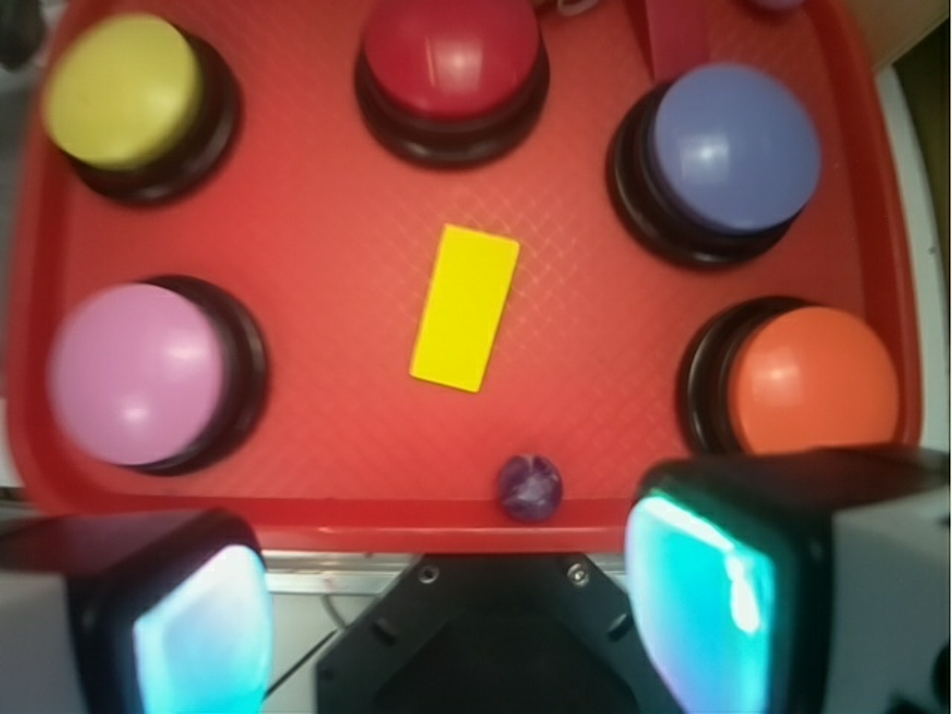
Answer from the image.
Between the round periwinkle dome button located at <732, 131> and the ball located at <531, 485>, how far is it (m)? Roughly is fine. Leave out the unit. 0.16
